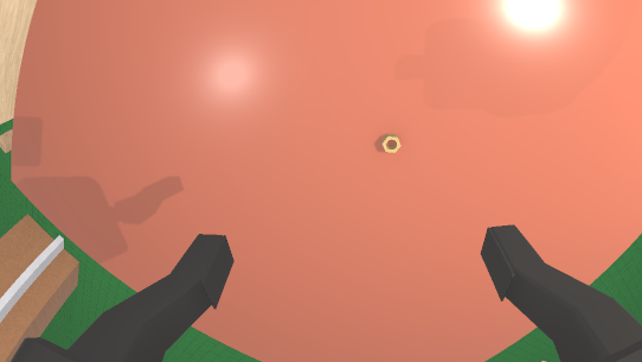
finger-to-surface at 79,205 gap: 0.382 m
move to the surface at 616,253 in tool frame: Right by 0.364 m / down by 0.190 m / forward by 0.156 m
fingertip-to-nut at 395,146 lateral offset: Right by 0.034 m
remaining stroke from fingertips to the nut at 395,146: 0.159 m
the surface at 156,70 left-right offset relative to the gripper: Left by 0.161 m
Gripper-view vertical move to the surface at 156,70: Up
